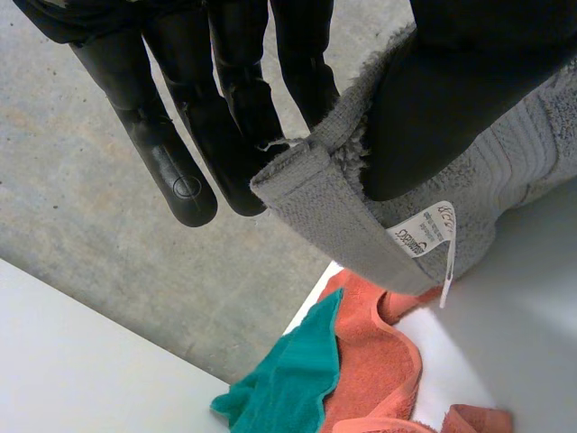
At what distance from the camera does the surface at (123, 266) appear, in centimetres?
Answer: Around 63.7 centimetres.
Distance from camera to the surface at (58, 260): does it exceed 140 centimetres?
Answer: Nope
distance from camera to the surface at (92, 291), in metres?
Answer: Looks like 0.634 metres.
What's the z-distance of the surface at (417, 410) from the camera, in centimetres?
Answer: About 28.3 centimetres.
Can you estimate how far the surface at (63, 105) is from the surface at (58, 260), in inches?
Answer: Around 10.6 inches.
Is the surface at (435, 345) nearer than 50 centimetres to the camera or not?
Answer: Yep
